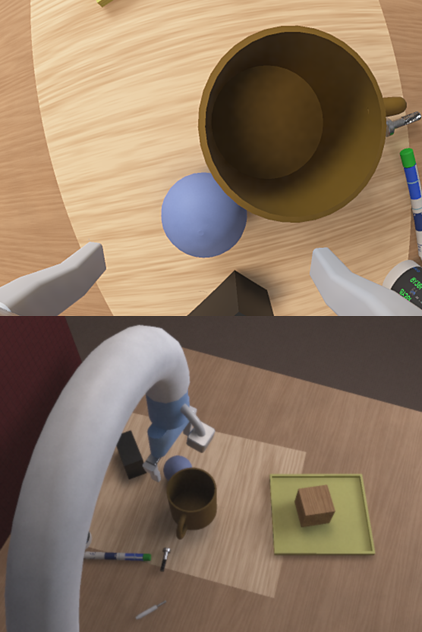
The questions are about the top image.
In this image, is the bolt less than 400 mm from the tips of the fingers? Reply YES or NO.
YES.
Please give the three-axis offset from the jaws to the marker. Tell me briefly.
Head 183 mm to the right, 2 mm up and 77 mm forward.
how much do i slide the jaws over and up or down so they're lined up on the mug
Tell me briefly.
Shift 59 mm to the right and 68 mm up.
Where does the ball sit laterally compared with the fingertips? Tell me briefly.
Best guess: 3 mm to the left.
Compute the distance along the gripper's forward axis from the finger tips to the ball. Tell me briefly.
Approximately 28 mm.
How far ahead, along the approach direction, is the mug from the gripper fingers? Tell me briefly.
Roughly 79 mm.
Quick one: in the hand's frame, is the ball up or down from the tool line, and how far? Tell me briefly.
That's 15 mm up, gripper frame.
